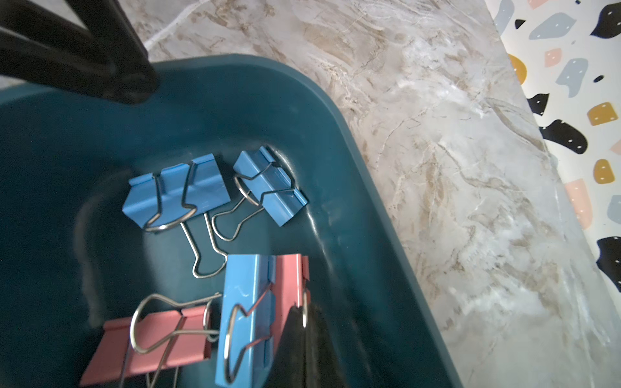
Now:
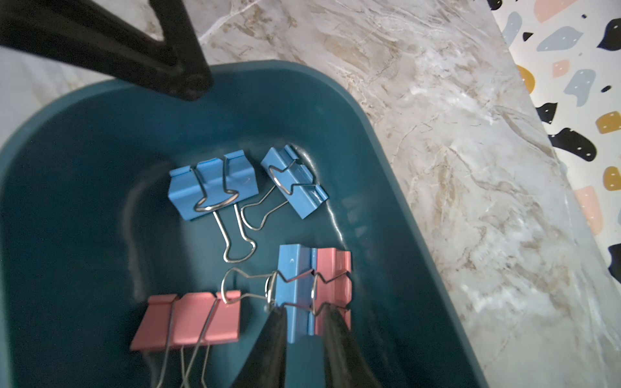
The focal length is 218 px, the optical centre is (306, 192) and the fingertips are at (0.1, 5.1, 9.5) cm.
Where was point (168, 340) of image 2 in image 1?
[124, 370]
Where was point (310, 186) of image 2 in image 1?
[286, 191]
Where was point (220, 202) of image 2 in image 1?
[176, 218]
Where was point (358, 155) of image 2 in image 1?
[335, 158]
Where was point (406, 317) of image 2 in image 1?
[387, 328]
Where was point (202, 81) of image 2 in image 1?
[145, 81]
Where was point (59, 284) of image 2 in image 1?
out of view
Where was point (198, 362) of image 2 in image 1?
[164, 386]
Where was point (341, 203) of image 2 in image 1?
[321, 208]
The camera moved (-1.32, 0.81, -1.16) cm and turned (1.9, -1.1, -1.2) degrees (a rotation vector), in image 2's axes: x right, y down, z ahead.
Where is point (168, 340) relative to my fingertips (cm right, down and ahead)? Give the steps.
Same point in image 1: (124, 370)
Lens distortion: small
Without the rotation = (124, 370) rotated by (-1.9, 1.1, 1.2) degrees = (122, 375)
Shift in x = 122 − 168 = -46 px
Pixels from centre = 122 − 306 = -184 px
Depth = (focal length × move right − pixels from centre × move ahead) ÷ shift = (218 × (-1.32) − (-184) × (-1.16)) ÷ (-46) = (-287.76 − 213.44) ÷ (-46) = -501.2 ÷ (-46) = 10.9 cm
Right of the camera ≈ -6.9 cm
Down from the camera ≈ 6.9 cm
From the fingertips = (right, down, depth) − fingertips = (-6.9, 6.9, 10.9) − (0.1, 5.1, 9.5) = (-7.0, 1.8, 1.4) cm
Would the fingertips close on that exact spot? no
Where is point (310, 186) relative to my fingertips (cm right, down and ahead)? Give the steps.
Same point in image 1: (286, 191)
Lens distortion: small
Without the rotation = (286, 191) rotated by (-1.9, 1.1, 1.2) degrees = (290, 198)
Shift in x = 290 − 310 = -20 px
Pixels from centre = 290 − 306 = -16 px
Depth = (focal length × move right − pixels from centre × move ahead) ÷ shift = (218 × (-1.32) − (-16) × (-1.16)) ÷ (-20) = (-287.76 − 18.56) ÷ (-20) = -306.32 ÷ (-20) = 15.3 cm
Right of the camera = (x − centre x) × depth ÷ focal length = (310 − 306) × 15.3 ÷ 218 = 0.3 cm
Down from the camera = (y − centre y) × depth ÷ focal length = (186 − 192) × 15.3 ÷ 218 = -0.4 cm
From the fingertips = (right, down, depth) − fingertips = (0.3, -0.4, 15.3) − (0.1, 5.1, 9.5) = (0.2, -5.5, 5.8) cm
Would the fingertips close on that exact spot? no
